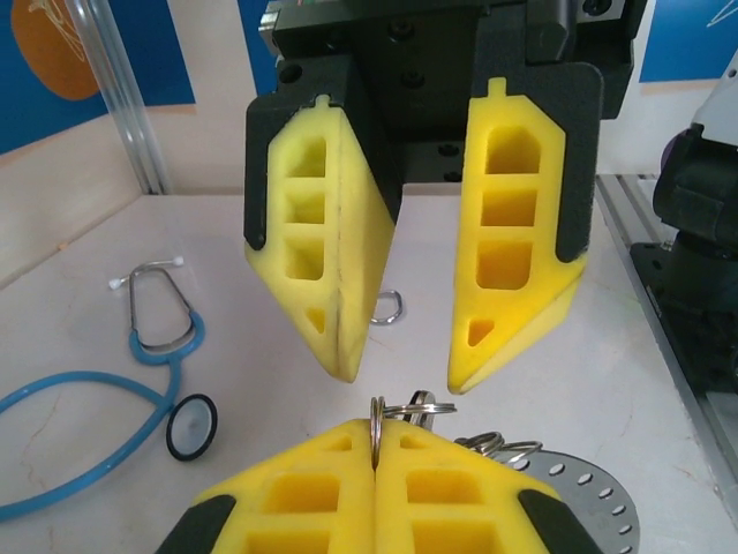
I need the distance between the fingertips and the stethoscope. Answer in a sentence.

The distance from the fingertips to the stethoscope is 282 mm.

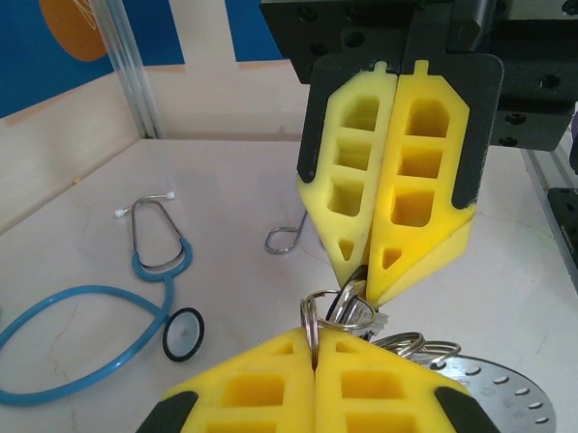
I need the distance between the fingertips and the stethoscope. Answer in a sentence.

The distance from the fingertips to the stethoscope is 286 mm.

